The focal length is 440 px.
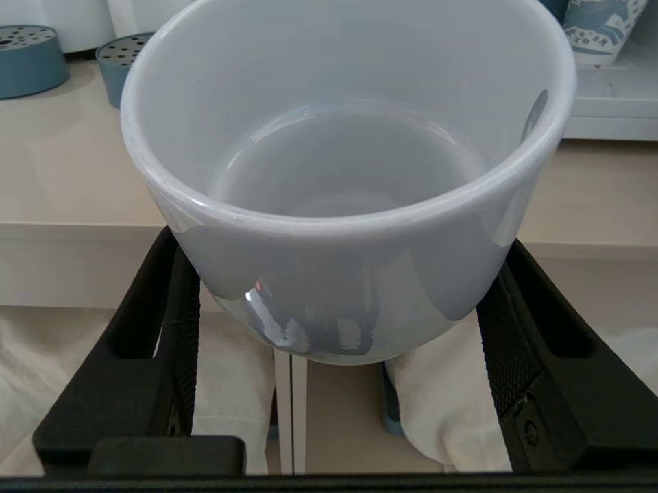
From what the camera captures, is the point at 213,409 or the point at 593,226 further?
the point at 213,409

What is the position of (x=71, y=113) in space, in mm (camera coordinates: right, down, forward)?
(-273, -141, 452)

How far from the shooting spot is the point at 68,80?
523 mm

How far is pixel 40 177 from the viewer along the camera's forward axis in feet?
1.174

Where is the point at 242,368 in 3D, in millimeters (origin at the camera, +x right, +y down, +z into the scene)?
(-124, 172, 625)

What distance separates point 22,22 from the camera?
52.7cm

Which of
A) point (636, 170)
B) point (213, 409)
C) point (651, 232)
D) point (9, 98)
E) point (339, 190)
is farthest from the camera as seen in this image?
point (213, 409)

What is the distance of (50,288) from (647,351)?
2.193ft

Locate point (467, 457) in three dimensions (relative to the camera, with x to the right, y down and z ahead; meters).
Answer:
(0.197, 0.304, 0.654)

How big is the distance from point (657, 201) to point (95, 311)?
638mm

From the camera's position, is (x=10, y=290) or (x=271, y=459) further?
(x=271, y=459)

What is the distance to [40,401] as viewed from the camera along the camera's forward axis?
623 millimetres

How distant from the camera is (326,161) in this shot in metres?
0.138

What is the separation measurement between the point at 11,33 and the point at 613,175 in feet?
2.168

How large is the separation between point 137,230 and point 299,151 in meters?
0.225

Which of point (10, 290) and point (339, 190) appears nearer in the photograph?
point (339, 190)

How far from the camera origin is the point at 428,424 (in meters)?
0.651

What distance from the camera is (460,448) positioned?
0.658 m

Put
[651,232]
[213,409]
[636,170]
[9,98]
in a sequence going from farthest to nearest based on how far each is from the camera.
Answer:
[213,409] > [9,98] > [636,170] > [651,232]

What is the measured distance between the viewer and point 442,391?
0.610m

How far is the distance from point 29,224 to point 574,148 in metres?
0.462

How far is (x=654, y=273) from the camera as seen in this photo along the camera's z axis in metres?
0.350

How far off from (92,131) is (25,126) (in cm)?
7.4
